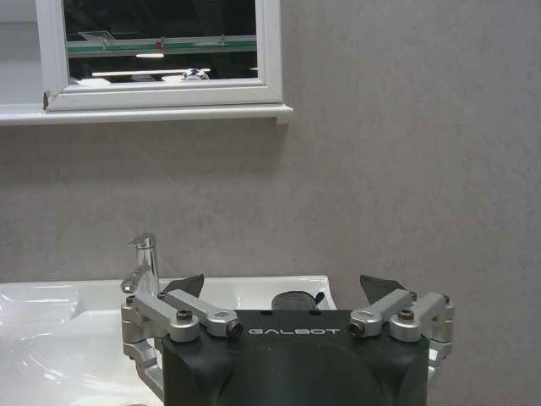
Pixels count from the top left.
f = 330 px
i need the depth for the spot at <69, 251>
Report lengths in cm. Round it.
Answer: 80 cm
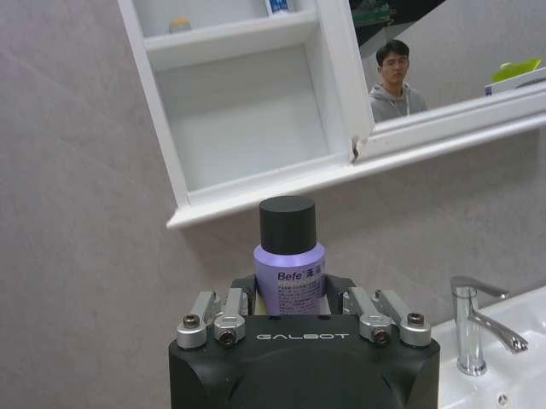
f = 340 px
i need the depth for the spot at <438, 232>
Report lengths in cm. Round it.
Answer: 68 cm
